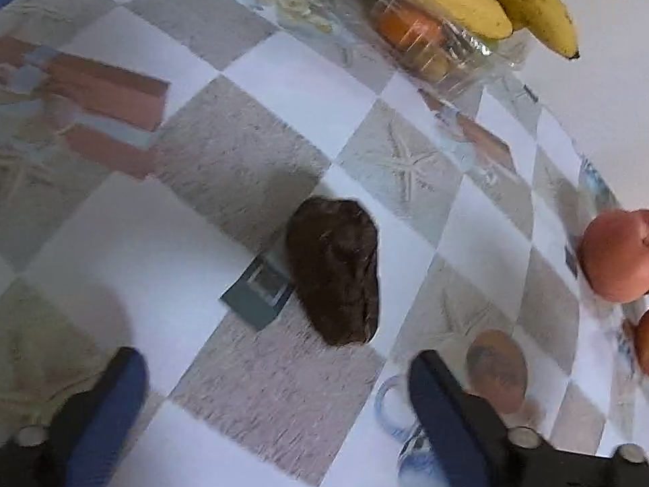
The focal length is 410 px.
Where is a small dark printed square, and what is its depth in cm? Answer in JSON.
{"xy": [256, 291], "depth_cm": 15.5}
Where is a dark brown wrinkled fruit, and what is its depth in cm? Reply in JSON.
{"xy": [333, 278], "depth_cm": 14.1}
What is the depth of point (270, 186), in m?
0.173
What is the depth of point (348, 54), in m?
0.229
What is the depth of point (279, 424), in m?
0.141
